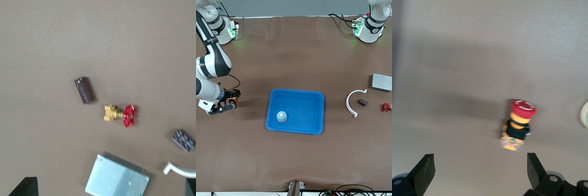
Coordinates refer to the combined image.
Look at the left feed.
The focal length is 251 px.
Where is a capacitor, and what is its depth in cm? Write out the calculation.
Location: (85, 89)
Edge pixels: (80, 77), (90, 103)
Size in the image = sqrt((90 - 80)^2 + (103 - 77)^2) = 28 px
Actual size ≈ 6.4 cm
Distance = focal length * actual size / size in the image = 251 * 6.4 / 28 = 57.4 cm
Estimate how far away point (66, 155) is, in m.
0.634
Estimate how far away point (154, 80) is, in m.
0.574
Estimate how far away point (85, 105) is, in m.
0.609
